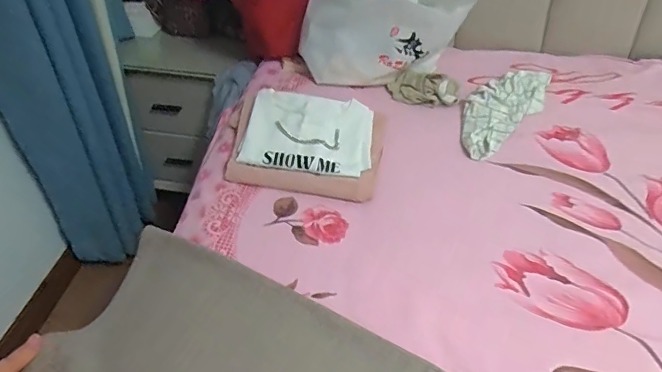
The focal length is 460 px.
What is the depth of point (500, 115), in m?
0.929
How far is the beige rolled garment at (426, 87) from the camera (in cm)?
98.0
